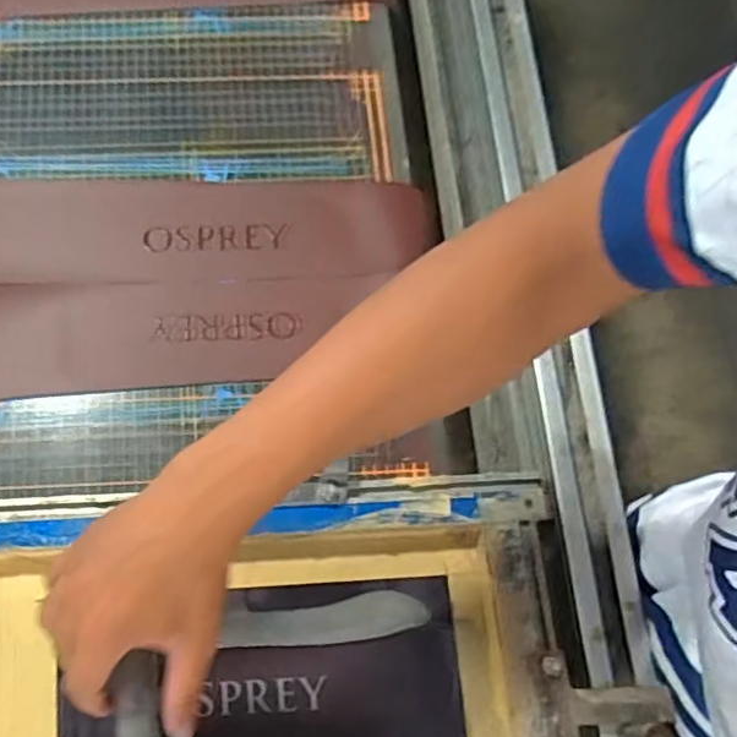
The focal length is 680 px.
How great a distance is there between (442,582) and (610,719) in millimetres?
146

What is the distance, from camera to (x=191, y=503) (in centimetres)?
32.2

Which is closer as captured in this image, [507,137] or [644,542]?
[644,542]

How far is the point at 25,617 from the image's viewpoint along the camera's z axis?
0.453 metres

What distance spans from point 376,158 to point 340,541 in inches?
14.25

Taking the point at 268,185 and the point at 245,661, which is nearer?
the point at 245,661

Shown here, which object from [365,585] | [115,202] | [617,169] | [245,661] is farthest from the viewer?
[115,202]

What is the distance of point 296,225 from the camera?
0.635 metres

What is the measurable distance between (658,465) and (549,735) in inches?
45.88

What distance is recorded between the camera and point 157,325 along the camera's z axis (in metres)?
0.571

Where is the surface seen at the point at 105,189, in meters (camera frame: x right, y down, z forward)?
(-0.234, -0.153, 0.602)

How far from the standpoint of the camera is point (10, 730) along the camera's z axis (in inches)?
16.44

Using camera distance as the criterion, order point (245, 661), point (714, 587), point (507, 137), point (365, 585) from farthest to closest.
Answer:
point (507, 137), point (365, 585), point (245, 661), point (714, 587)

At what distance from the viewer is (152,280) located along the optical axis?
1.937 ft

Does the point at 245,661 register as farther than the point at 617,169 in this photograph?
Yes

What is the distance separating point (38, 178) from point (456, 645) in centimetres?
53.3

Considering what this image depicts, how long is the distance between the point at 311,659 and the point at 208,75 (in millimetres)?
543

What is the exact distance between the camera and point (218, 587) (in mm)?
328

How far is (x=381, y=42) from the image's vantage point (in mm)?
753

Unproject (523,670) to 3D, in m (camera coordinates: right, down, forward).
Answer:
(0.110, 0.222, 0.495)

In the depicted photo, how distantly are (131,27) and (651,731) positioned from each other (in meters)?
0.737

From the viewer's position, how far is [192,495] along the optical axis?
323mm

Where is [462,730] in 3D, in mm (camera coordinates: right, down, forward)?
(69, 272, 492)
